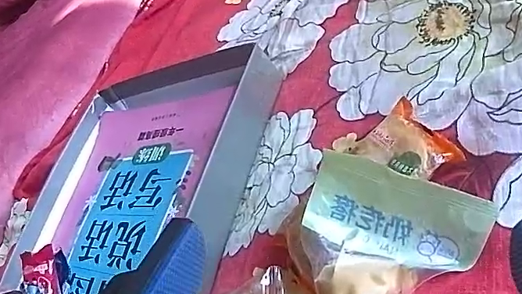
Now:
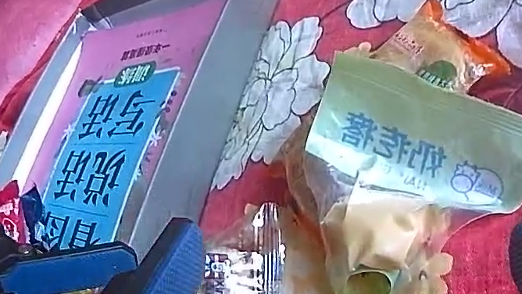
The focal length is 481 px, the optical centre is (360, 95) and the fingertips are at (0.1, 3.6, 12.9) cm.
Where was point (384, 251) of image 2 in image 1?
out of view
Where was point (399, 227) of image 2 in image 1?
[374, 282]
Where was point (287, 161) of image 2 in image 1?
[288, 233]
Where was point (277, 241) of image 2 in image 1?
out of view
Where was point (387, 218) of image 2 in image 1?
[364, 276]
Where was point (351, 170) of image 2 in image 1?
[338, 240]
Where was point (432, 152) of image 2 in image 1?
[402, 224]
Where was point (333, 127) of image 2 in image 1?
[323, 207]
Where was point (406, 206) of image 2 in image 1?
[380, 266]
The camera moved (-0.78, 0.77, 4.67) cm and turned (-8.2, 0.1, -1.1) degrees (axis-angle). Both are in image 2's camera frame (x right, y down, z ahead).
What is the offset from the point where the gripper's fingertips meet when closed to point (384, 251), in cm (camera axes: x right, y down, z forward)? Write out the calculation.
In image 1: out of view, so can't triangulate
Depth by eye: about 14.5 cm
Right of the camera: about 0.7 cm
Down from the camera: about 4.9 cm
From the fingertips = (right, down, depth) - fingertips = (0.7, 4.9, 14.5) - (0.1, 3.6, 12.9) = (0.6, 1.3, 1.6) cm
Would closing now pinch that exact spot? maybe
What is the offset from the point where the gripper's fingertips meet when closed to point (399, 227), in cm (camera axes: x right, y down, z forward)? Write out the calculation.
In image 1: (374, 282)
Lens distortion: small
Without the rotation = (374, 282) rotated by (8.2, -0.1, 1.1) degrees = (370, 207)
Parallax in x = 370 - 399 = -29 px
Pixels from centre = 370 - 360 = 10 px
Depth = (focal length * move right - pixels from centre * move ahead) / parallax = (481 * (-0.78) - 10 * 4.67) / (-29) = (-375.18 - 46.7) / (-29) = -421.88 / (-29) = 14.5 cm
Right of the camera = (x - centre x) * depth / focal length = (399 - 360) * 14.5 / 481 = 1.2 cm
Down from the camera = (y - centre y) * depth / focal length = (227 - 95) * 14.5 / 481 = 4.0 cm
From the fingertips = (right, down, depth) - fingertips = (1.2, 4.0, 14.5) - (0.1, 3.6, 12.9) = (1.1, 0.4, 1.6) cm
Would closing now pinch that exact spot? maybe
